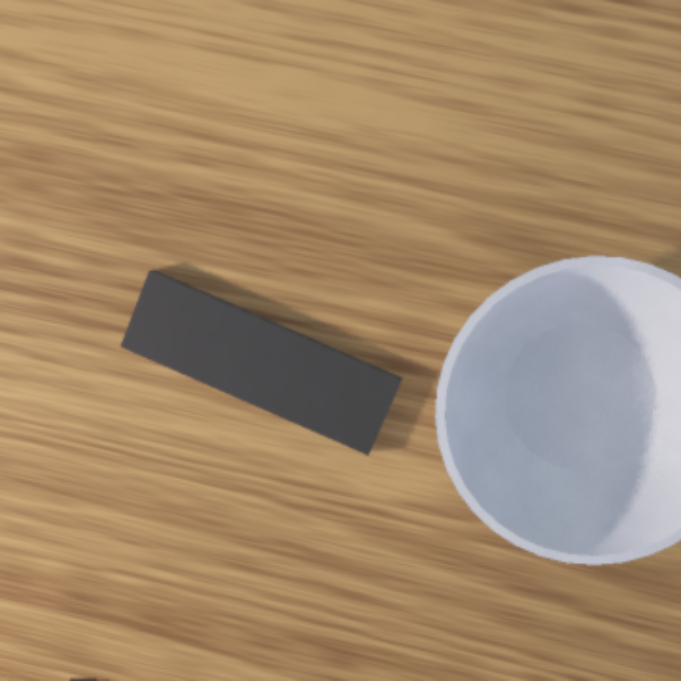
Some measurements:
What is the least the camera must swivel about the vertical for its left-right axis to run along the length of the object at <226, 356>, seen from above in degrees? approx. 23°
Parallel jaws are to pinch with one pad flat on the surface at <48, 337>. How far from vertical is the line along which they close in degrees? approx. 0°
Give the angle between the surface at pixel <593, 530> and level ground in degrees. approx. 61°
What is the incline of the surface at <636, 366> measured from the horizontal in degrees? approx. 1°
